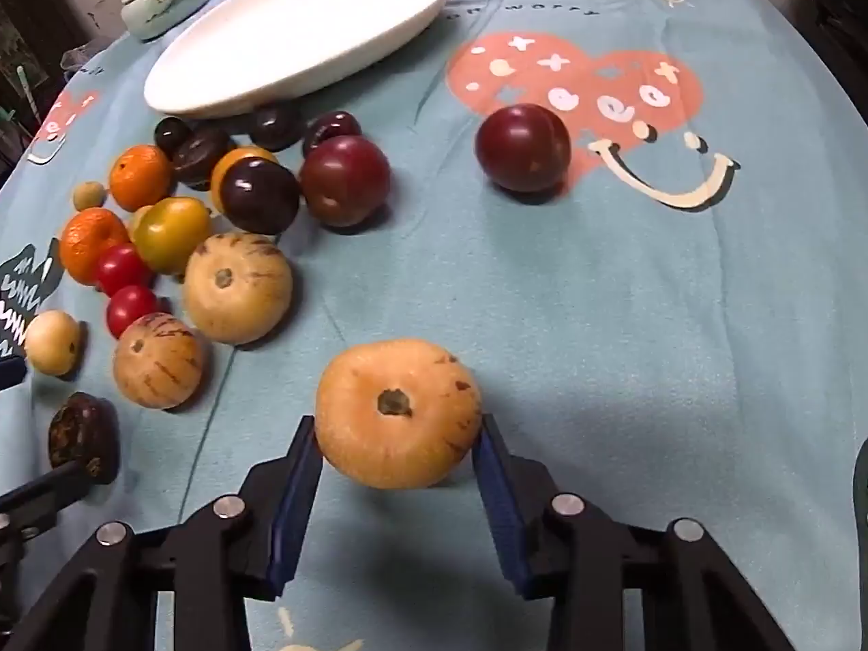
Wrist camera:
Operator: Where would the dark round fruit at pixel (x=260, y=193) land, bottom or top, once the image is given a quarter-turn clockwise?
Robot: Top.
Operator: If a tool sweeps the tan fruit at pixel (x=396, y=405) rightward in the camera image, does the tan fruit at pixel (x=396, y=405) get closer to the dark round fruit at pixel (x=260, y=193)?
Robot: No.
